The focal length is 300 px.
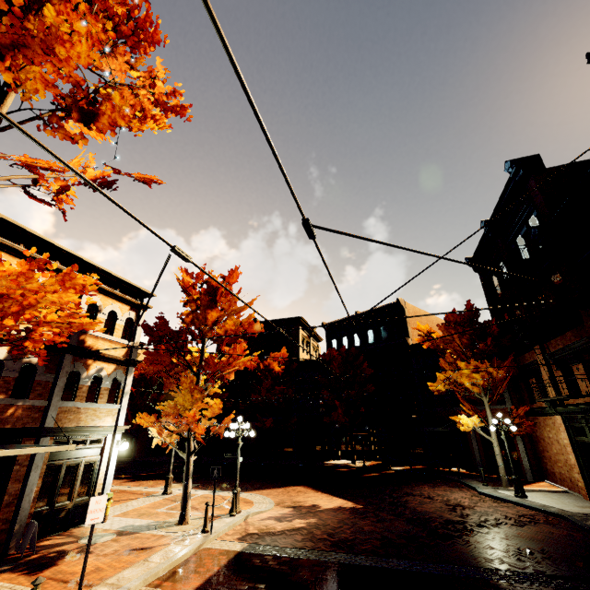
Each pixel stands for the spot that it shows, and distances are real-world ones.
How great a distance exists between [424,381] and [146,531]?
22.3m

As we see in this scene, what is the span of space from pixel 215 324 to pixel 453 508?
13.1 meters

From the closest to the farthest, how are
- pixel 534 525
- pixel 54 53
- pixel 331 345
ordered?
pixel 54 53, pixel 534 525, pixel 331 345

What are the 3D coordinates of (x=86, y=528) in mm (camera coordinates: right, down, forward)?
(-7609, 8516, 10750)

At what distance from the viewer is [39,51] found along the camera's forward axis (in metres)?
5.25

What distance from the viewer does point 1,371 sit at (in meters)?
9.39

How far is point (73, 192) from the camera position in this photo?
9930mm

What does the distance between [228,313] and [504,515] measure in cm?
1394

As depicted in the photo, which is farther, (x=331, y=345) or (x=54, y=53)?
(x=331, y=345)

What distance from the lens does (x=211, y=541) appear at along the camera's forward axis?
9.60 metres

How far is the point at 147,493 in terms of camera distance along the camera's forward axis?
52.6 feet

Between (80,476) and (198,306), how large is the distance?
7692 millimetres

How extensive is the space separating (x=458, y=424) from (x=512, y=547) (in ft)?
31.8

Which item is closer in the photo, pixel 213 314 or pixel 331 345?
pixel 213 314

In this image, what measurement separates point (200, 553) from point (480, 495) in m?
14.0

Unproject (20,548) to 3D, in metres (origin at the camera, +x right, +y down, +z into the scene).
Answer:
(-8.07, 7.45, 8.68)

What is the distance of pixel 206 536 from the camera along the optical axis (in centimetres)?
965

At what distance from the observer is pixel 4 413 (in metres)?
9.26

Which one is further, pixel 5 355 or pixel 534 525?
pixel 534 525

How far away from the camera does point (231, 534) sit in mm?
10250

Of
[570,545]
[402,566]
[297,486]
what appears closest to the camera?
[402,566]

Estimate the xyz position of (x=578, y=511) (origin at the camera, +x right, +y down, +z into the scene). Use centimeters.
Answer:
(1125, 858, 1171)

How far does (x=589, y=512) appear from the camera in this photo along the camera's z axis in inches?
456
